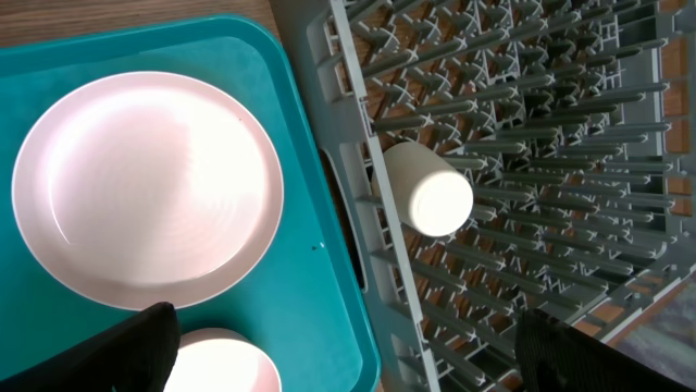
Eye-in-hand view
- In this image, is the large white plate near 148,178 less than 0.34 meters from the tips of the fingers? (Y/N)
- Y
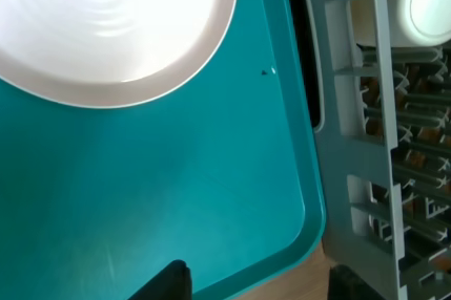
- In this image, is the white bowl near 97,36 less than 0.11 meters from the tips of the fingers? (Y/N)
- N
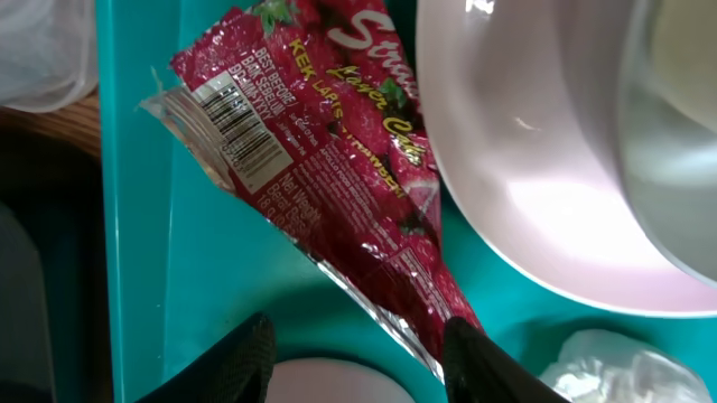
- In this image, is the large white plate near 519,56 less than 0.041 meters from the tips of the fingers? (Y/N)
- N
